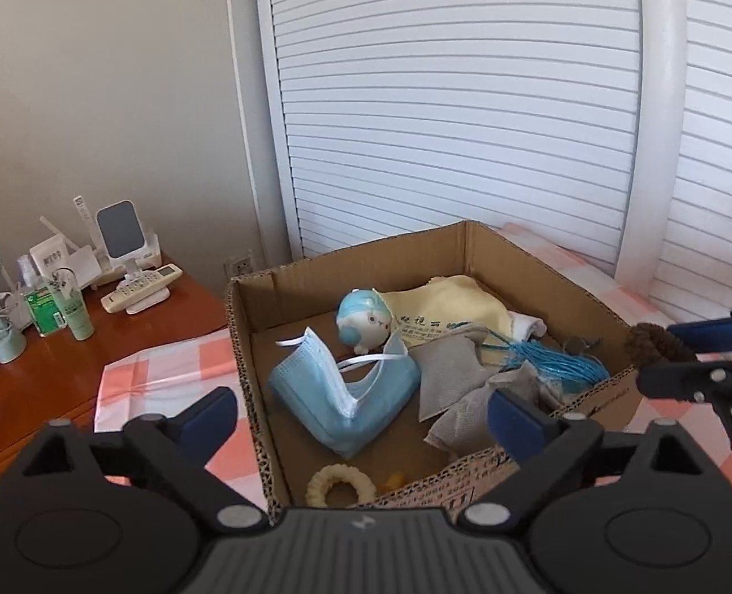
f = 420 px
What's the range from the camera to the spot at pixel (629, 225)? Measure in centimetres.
40.2 cm.
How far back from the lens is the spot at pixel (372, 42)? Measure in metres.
0.585 m.
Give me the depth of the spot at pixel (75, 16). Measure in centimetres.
49.9 cm.
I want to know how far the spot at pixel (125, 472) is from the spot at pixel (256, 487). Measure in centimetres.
20.3 cm.
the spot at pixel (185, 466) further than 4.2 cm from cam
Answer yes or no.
Yes.
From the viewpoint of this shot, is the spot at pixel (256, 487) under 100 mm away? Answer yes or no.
No.
